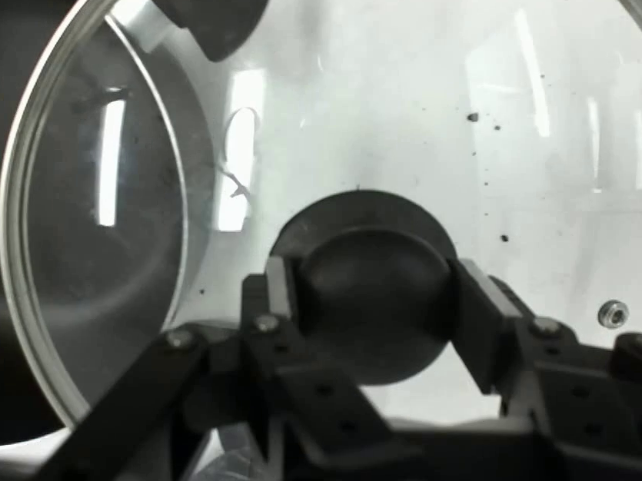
### In this picture, how far from the camera is pixel (606, 164)?
A: 225 mm
B: 332 mm
B

### How far back from the lens is pixel (202, 187)?
A: 515 mm
B: 338 mm
C: 784 mm
D: 222 mm
B

### In this photo, does pixel (317, 179) lie less than 500 mm from the point the shot was taken from?
A: Yes
B: No
A

### Along the viewing direction, how far away is pixel (249, 162)?
A: 794 mm
B: 1223 mm
C: 335 mm
D: 516 mm
C

### Verify: pixel (257, 386) has smaller depth from the camera than pixel (289, 91).
A: Yes
B: No
A

### Distance between pixel (606, 164) and pixel (289, 91) please
A: 182 mm
B: 263 mm
A

### Depth to pixel (595, 283), please.
A: 241 mm
B: 165 mm
C: 354 mm
D: 518 mm
C

### If I drew a straight line from pixel (249, 162) to pixel (595, 283), how long would it be?
A: 111 mm
B: 218 mm
C: 57 mm
B

